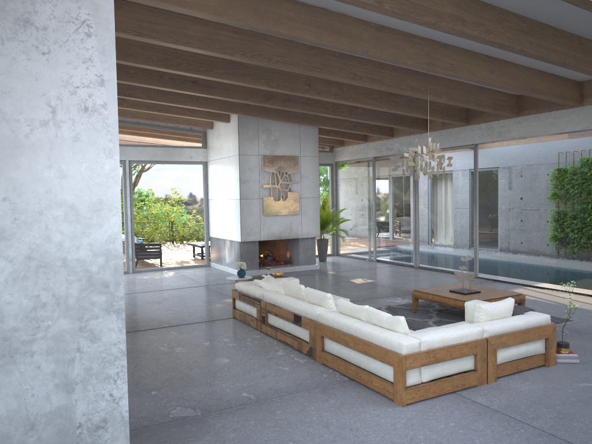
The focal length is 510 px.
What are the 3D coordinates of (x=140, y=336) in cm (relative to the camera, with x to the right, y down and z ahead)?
(-198, 145, 652)

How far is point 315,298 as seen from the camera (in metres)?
5.74

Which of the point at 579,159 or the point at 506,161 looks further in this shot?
the point at 506,161

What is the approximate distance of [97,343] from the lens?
2.19 m

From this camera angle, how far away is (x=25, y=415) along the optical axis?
6.77 feet

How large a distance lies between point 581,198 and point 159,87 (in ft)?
33.6

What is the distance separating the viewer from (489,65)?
7303 millimetres

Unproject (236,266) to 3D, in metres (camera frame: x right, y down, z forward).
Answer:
(-1.36, 1.02, 11.67)

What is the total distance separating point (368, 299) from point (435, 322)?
1781 mm

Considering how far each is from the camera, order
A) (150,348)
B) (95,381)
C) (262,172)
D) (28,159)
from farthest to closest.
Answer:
(262,172), (150,348), (95,381), (28,159)

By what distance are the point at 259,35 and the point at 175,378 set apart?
4.49 m

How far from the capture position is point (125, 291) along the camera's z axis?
980 cm

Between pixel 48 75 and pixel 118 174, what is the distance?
47 centimetres

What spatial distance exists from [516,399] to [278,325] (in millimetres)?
2802

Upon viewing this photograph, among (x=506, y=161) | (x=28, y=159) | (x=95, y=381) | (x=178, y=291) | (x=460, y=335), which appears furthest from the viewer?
(x=506, y=161)

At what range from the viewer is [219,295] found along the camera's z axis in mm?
9149

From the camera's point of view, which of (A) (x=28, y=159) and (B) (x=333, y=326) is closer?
(A) (x=28, y=159)

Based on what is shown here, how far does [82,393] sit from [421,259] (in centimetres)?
1059

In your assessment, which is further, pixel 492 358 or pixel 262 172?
pixel 262 172

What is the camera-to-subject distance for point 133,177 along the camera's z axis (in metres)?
12.2

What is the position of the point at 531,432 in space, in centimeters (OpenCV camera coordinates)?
(170, 152, 369)

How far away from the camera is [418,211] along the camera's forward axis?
12043 mm

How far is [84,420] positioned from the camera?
2.17 m
